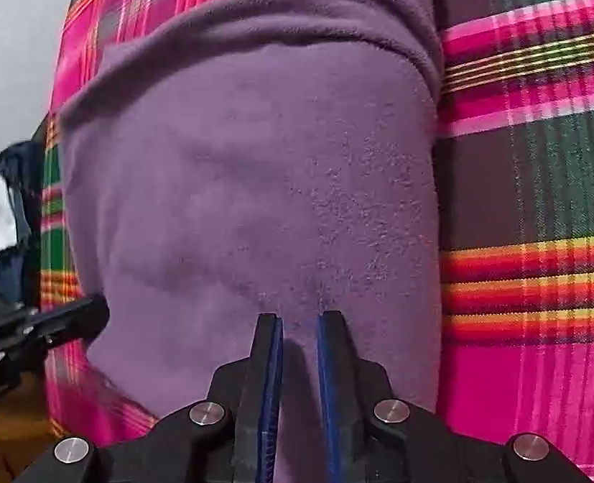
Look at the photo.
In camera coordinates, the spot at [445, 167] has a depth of 5.3 in.
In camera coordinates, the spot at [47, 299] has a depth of 13.6 in.
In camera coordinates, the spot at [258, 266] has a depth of 5.1 in.
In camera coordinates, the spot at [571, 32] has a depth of 4.1 in.
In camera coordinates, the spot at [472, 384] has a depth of 5.0 in.
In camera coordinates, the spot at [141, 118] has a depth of 6.5 in.
